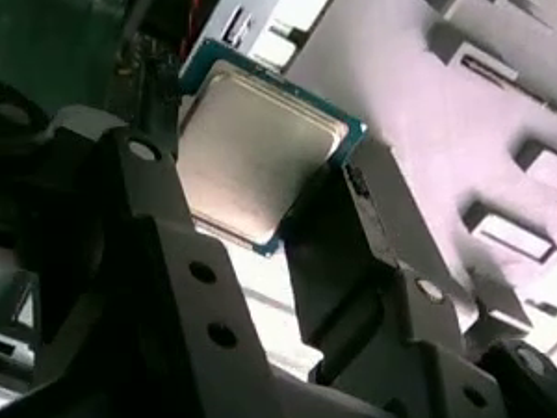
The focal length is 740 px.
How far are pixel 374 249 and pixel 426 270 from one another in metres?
0.011

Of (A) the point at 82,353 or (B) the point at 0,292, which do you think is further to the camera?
(B) the point at 0,292

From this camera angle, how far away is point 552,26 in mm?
396

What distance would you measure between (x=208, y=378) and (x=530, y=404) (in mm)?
61

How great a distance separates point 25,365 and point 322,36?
0.223 m

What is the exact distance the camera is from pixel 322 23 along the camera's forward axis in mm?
384

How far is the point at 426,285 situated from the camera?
0.413ft

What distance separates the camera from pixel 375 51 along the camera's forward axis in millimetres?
394

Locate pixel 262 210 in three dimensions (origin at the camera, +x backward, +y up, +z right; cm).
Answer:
(-15.1, 0.0, -0.3)

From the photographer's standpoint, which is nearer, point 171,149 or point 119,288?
point 119,288

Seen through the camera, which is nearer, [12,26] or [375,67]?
[12,26]

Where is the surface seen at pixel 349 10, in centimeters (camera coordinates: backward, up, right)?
(-38.1, 10.2, 3.6)

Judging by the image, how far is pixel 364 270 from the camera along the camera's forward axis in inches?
4.98

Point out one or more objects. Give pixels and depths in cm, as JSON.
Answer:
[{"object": "cpu", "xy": [251, 149], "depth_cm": 14.3}]

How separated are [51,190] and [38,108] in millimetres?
14

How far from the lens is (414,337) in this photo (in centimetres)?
10.9

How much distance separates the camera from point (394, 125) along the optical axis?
16.45 inches

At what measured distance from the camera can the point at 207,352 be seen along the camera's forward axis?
0.255ft
